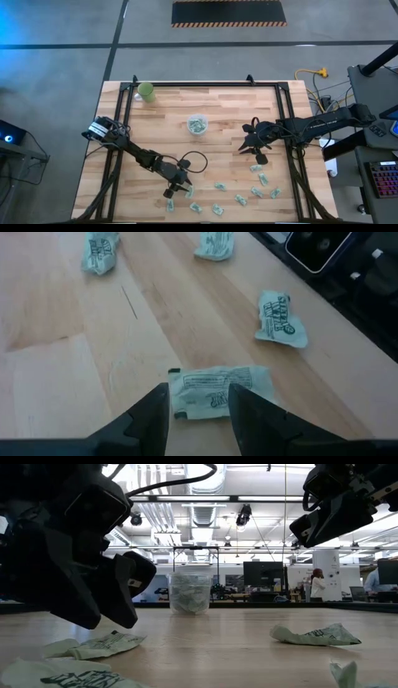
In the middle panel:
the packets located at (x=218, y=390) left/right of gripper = right
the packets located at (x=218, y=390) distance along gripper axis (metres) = 0.01
